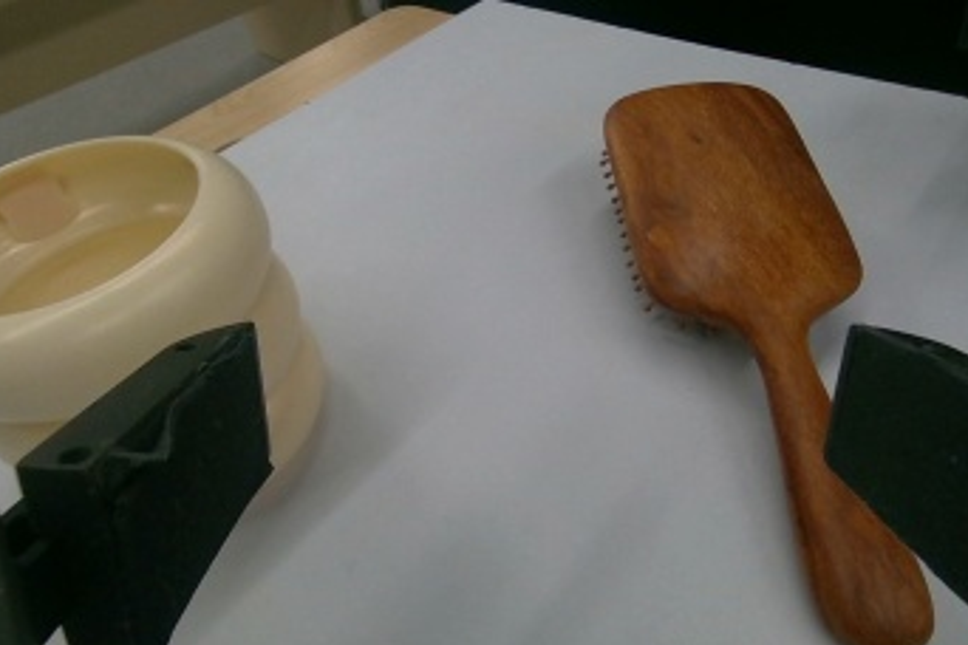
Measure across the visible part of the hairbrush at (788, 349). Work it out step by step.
True size ≈ 22.9 cm
Opposite edges: (658, 89), (930, 633)
Apparent size = √((930 − 658)² + (633 − 89)²) = 608 px
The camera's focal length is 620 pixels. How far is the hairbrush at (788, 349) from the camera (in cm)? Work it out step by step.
Depth = focal length × true size ÷ apparent size = 620 × 22.9 ÷ 608 = 23.4 cm
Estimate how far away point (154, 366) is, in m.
0.080
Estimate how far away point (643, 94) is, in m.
0.284
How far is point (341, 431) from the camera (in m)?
0.237
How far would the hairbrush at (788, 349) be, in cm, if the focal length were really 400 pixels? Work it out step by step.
Depth = focal length × true size ÷ apparent size = 400 × 22.9 ÷ 608 = 15.1 cm
